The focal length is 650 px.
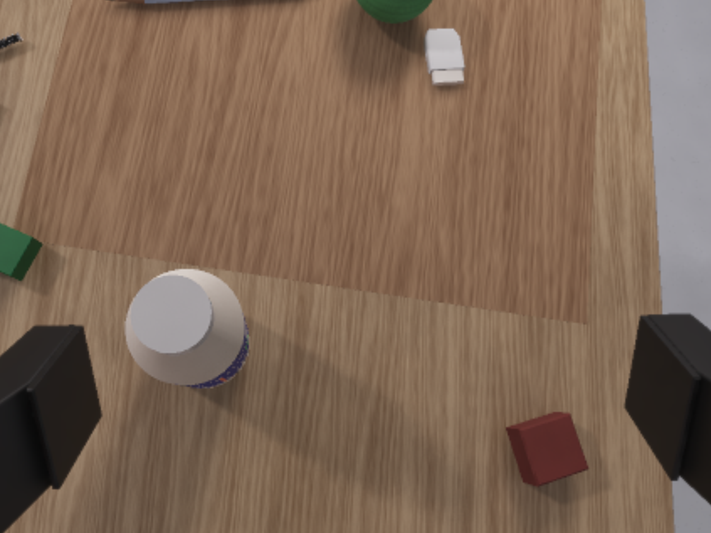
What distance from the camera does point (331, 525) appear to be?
0.367m

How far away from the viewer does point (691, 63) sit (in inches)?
59.96

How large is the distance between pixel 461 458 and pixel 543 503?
0.056 m

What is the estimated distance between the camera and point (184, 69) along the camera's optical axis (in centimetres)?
41.0

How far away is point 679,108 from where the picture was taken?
149.4 cm

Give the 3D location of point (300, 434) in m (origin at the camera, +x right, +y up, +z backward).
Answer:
(-0.032, -0.097, -0.374)

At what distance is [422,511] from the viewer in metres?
0.375

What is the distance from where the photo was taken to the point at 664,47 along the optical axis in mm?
1522

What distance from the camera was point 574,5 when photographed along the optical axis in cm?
45.7

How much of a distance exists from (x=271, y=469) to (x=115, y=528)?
8.9cm

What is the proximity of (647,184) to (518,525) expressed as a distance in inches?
9.34

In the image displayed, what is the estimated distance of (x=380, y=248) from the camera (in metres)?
0.403

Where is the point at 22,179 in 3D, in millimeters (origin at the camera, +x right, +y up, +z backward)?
(-199, 52, -383)

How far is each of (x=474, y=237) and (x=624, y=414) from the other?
142 millimetres
